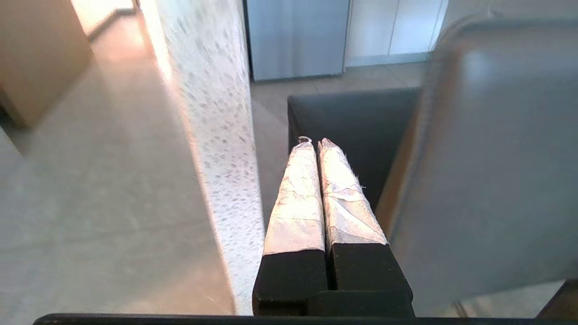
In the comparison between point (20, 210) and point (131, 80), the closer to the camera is point (20, 210).
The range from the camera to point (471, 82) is 14 centimetres.
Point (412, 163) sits 17 centimetres from the camera.
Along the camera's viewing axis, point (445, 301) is 27 centimetres out.
